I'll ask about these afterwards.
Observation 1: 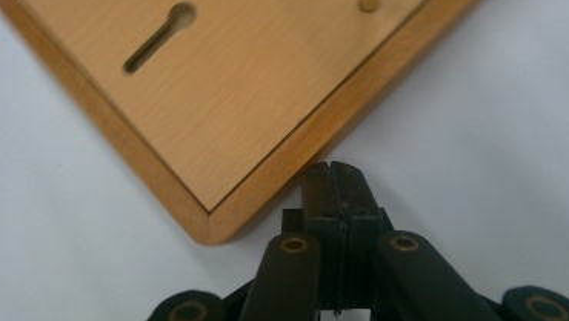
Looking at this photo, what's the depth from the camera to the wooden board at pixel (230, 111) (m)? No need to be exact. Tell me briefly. The wooden board at pixel (230, 111) sits about 0.14 m away.
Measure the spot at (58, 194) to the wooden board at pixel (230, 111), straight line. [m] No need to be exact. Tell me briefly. Somewhere around 0.09 m.
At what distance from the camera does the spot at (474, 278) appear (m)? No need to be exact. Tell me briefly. The spot at (474, 278) sits about 0.13 m away.
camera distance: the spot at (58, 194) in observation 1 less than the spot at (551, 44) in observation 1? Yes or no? No
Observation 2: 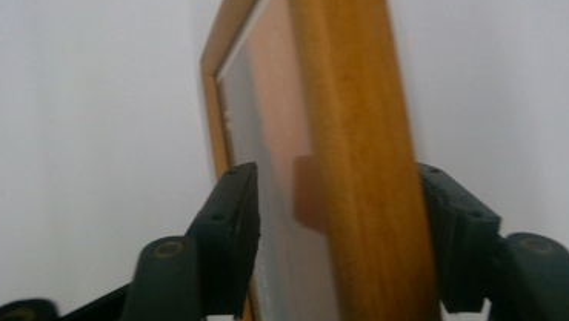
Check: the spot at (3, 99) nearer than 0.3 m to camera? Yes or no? Yes
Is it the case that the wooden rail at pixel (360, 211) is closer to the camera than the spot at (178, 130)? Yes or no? Yes
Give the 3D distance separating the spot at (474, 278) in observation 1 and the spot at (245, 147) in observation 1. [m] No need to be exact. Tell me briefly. Best guess: 0.10 m.
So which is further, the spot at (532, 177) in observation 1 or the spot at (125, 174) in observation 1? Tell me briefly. The spot at (125, 174) in observation 1.
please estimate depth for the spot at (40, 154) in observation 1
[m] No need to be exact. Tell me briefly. Somewhere near 0.16 m.
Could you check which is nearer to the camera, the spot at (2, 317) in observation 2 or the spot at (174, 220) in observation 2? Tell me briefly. Closer: the spot at (2, 317) in observation 2
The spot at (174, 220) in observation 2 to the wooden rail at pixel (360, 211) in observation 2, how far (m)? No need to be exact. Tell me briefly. About 0.15 m apart.
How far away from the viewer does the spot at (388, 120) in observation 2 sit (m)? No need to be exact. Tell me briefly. Somewhere near 0.06 m.
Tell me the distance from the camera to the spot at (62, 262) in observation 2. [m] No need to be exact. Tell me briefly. About 0.19 m.
